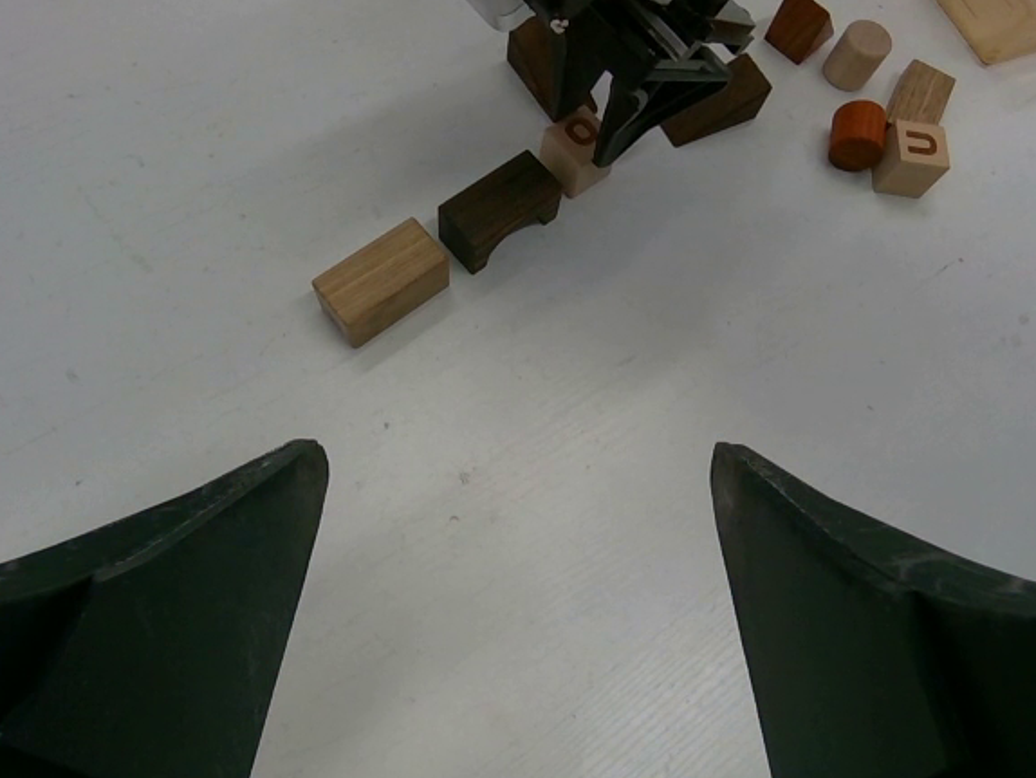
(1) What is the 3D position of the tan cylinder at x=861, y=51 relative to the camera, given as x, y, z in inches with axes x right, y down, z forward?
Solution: 7.6, -7.8, 16.7
